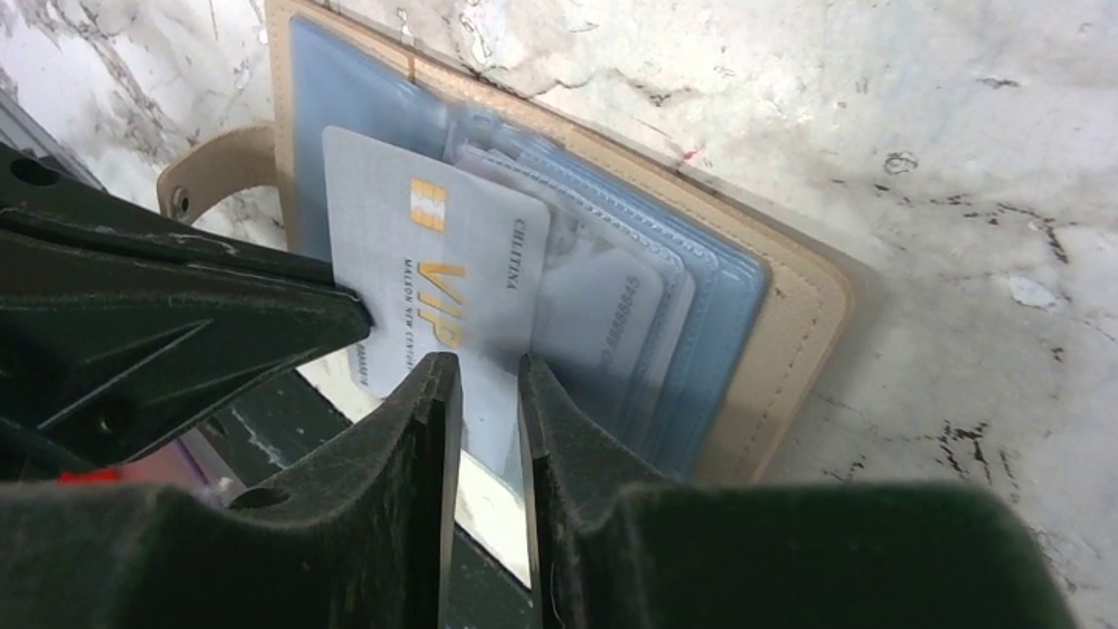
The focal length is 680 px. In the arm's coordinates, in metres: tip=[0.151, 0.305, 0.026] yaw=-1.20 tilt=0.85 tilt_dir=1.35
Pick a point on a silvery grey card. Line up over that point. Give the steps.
Silvery grey card: pixel (438, 234)
Spot straight below the gripper: (508, 358)
Gap right in the image ≈ -0.017 m
Gap up in the image ≈ 0.027 m
Image right, in the arm's axes = (cos(yaw), sin(yaw)) = (cos(-1.20), sin(-1.20)) = (0.362, -0.932)
Image up, in the arm's axes = (-sin(yaw), cos(yaw)) = (0.932, 0.362)
Move = gap right * image right + gap up * image up = -0.017 * (0.362, -0.932) + 0.027 * (0.932, 0.362) = (0.019, 0.026) m
Target = tip + move = (0.151, 0.305) + (0.019, 0.026) = (0.170, 0.331) m
Distance to move = sqrt(0.019^2 + 0.026^2) = 0.032 m
Lined up already (within 0.02 m)? 0.032 >= 0.02, so no
